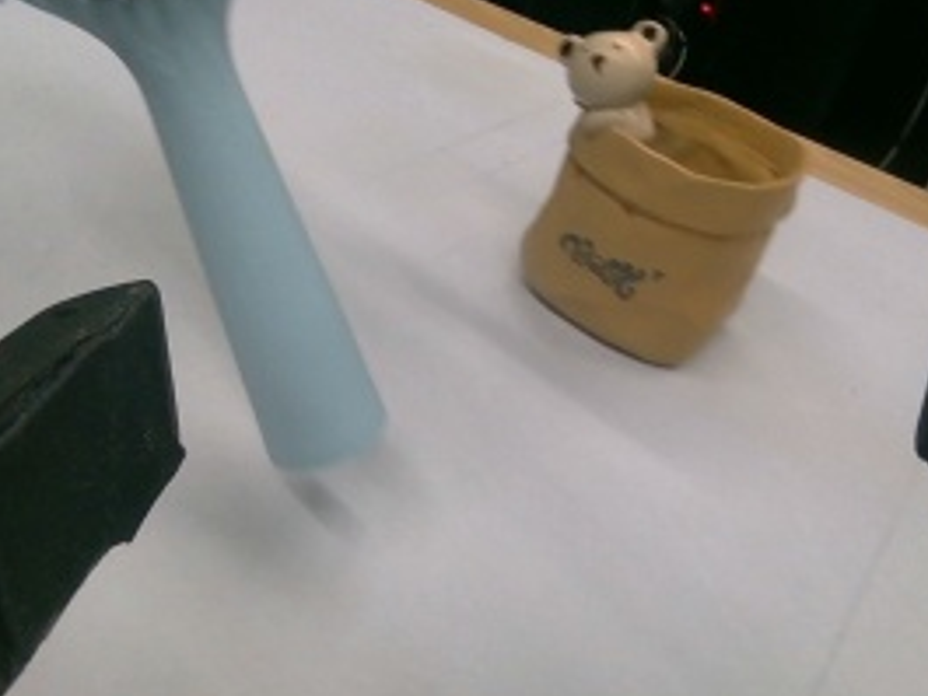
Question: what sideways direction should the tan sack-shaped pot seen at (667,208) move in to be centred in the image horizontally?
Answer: left

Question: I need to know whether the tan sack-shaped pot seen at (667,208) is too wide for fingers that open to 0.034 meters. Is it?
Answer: yep

